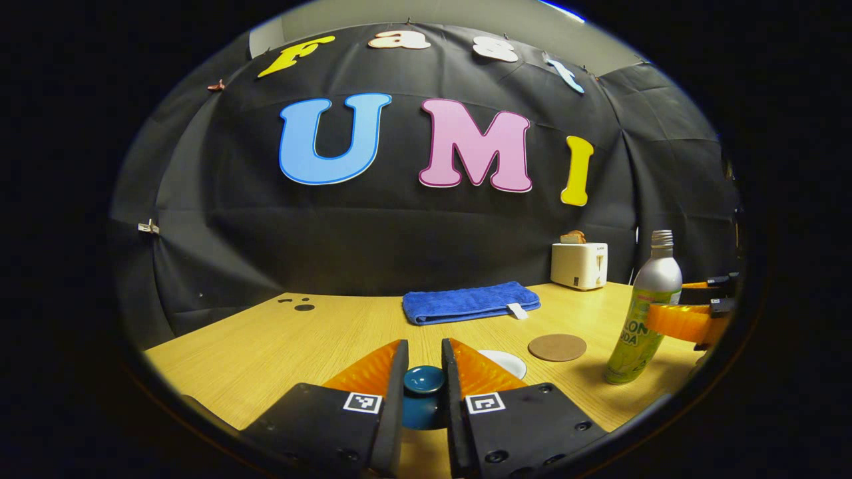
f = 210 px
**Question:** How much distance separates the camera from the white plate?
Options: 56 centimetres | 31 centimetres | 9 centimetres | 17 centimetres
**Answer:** 17 centimetres

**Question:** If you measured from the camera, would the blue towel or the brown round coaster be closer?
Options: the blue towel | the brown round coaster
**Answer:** the brown round coaster

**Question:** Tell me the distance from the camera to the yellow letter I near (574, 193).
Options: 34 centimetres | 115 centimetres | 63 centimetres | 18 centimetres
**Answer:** 63 centimetres

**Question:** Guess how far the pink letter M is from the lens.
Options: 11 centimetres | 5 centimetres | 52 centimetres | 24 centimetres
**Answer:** 52 centimetres

